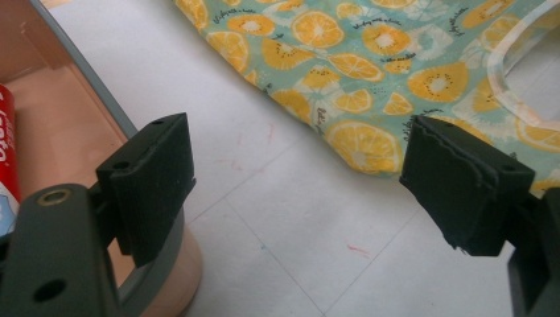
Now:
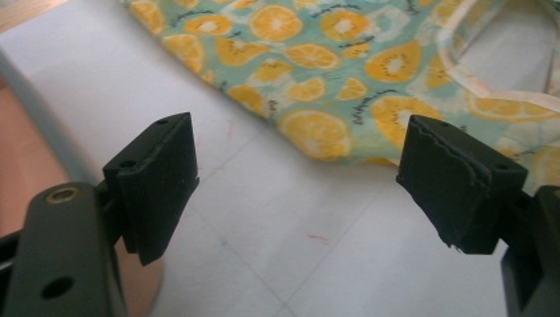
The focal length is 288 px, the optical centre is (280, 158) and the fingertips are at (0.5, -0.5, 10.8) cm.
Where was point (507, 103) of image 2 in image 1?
[559, 134]
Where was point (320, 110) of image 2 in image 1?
[369, 123]
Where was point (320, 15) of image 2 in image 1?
[361, 26]
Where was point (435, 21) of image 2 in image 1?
[483, 45]
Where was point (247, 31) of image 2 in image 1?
[290, 34]
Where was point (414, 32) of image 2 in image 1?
[458, 53]
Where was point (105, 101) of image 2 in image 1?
[143, 91]
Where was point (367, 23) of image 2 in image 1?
[409, 39]
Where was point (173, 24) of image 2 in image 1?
[217, 20]
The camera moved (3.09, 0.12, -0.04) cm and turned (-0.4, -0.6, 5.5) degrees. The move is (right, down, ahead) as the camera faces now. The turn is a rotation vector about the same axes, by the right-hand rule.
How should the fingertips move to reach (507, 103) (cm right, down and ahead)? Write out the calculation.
Same point in image 1: (559, 134)
Lens distortion: small
With the camera's turn undone = (559, 134) rotated by (0.4, 0.6, -5.5) degrees = (561, 105)
Shift in x = 561 - 507 = 54 px
Pixels from centre = 561 - 280 = 281 px
Depth = (focal length · move right - pixels from centre · move ahead) / shift = (288 · 3.09 - 281 · (-0.04)) / 54 = (889.92 - (-11.24)) / 54 = 901.16 / 54 = 16.7 cm
Right of the camera ≈ 13.3 cm
Down from the camera ≈ -3.3 cm
From the fingertips = (right, down, depth) - fingertips = (13.3, -3.3, 16.7) - (0.5, -0.5, 10.8) = (12.8, -2.8, 5.9) cm
Between the fingers? no
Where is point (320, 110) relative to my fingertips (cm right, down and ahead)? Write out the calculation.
Same point in image 1: (369, 123)
Lens distortion: small
With the camera's turn undone = (369, 123) rotated by (0.4, 0.6, -5.5) degrees = (369, 112)
Shift in x = 369 - 320 = 49 px
Pixels from centre = 369 - 280 = 89 px
Depth = (focal length · move right - pixels from centre · move ahead) / shift = (288 · 3.09 - 89 · (-0.04)) / 49 = (889.92 - (-3.56)) / 49 = 893.48 / 49 = 18.2 cm
Right of the camera = (x - centre x) · depth / focal length = (320 - 280) · 18.2 / 288 = 2.5 cm
Down from the camera = (y - centre y) · depth / focal length = (110 - 158) · 18.2 / 288 = -3.0 cm
From the fingertips = (right, down, depth) - fingertips = (2.5, -3.0, 18.2) - (0.5, -0.5, 10.8) = (2.0, -2.5, 7.4) cm
Between the fingers? no
